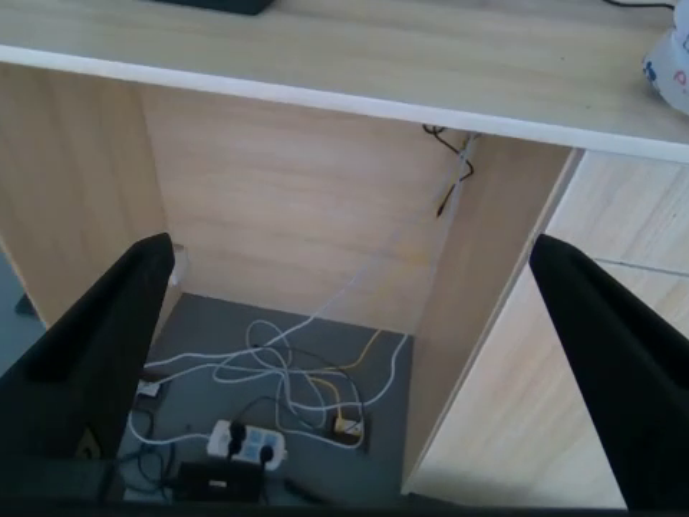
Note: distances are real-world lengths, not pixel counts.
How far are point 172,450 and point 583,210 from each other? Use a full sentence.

A string stretched from point 172,450 to point 583,210 would measure 1.039 meters.

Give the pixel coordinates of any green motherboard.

I can't spot any green motherboard.

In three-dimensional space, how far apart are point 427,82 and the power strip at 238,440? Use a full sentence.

In the real scene, point 427,82 and the power strip at 238,440 are separated by 0.939 meters, point to point.

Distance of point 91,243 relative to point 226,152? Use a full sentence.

Going straight from point 226,152 to point 91,243 covers 0.336 meters.

